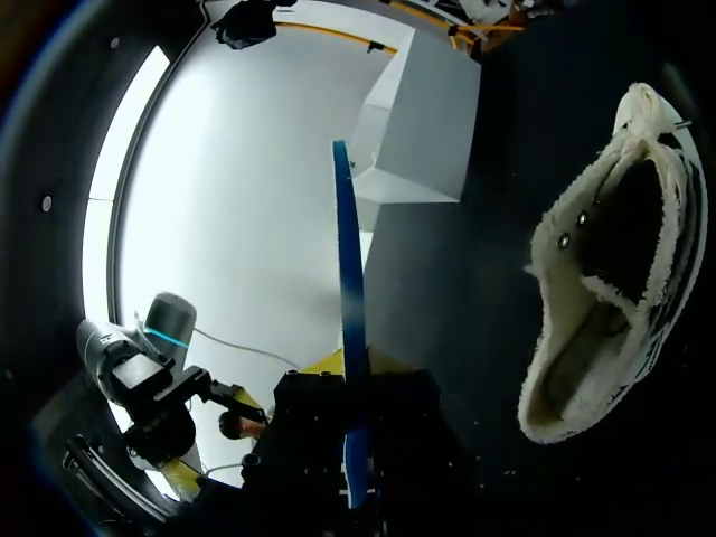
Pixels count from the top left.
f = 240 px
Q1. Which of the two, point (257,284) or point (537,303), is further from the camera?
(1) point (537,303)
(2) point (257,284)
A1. (2) point (257,284)

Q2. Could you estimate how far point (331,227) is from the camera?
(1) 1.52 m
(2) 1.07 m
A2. (1) 1.52 m

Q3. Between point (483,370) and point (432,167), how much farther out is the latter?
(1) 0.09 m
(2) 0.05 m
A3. (1) 0.09 m

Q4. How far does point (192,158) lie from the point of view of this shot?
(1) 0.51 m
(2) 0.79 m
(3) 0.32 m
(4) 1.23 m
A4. (4) 1.23 m

